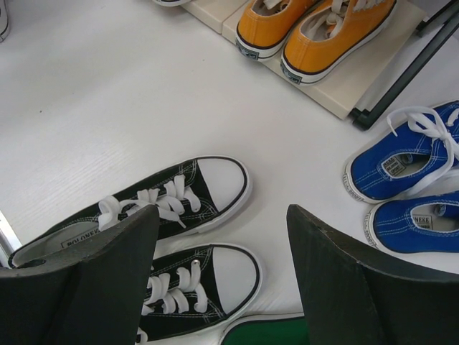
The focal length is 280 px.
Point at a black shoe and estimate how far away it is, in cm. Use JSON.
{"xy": [201, 287], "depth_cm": 28.1}
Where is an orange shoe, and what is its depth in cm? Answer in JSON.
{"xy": [340, 25], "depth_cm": 35.4}
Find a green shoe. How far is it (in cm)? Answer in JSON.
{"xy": [257, 330], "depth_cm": 28.2}
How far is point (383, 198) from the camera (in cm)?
34.1
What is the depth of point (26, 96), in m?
0.391
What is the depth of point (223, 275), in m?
0.293
